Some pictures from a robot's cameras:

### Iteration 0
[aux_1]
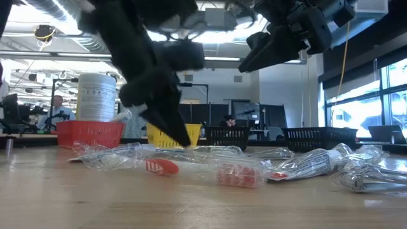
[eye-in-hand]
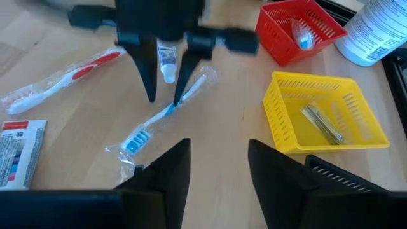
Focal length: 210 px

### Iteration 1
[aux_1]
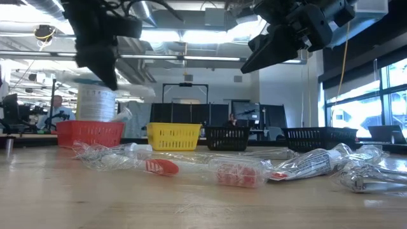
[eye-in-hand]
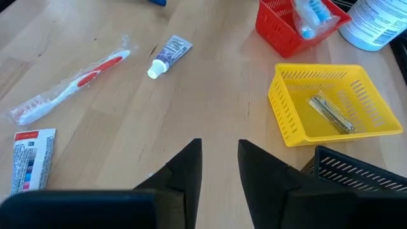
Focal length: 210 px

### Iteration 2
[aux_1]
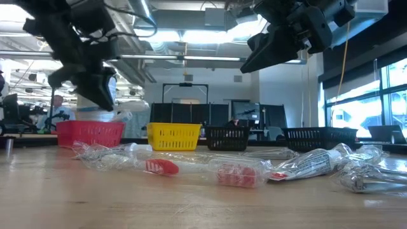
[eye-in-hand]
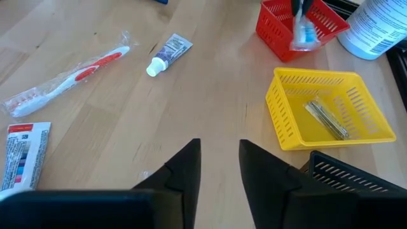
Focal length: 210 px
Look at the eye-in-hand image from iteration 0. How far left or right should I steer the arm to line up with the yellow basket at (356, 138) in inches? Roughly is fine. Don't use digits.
Nine inches right.
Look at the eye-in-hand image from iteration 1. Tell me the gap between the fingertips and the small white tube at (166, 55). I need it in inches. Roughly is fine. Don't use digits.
Nine inches.
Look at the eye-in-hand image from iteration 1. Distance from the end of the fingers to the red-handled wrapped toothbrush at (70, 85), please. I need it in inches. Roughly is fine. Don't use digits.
Nine inches.
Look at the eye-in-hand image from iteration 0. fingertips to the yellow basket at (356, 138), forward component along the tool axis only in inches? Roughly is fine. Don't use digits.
Seven inches.
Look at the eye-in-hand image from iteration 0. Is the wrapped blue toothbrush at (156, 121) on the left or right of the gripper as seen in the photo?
Left.
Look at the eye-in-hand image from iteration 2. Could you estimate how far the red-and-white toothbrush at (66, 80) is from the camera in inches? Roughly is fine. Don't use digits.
Ten inches.
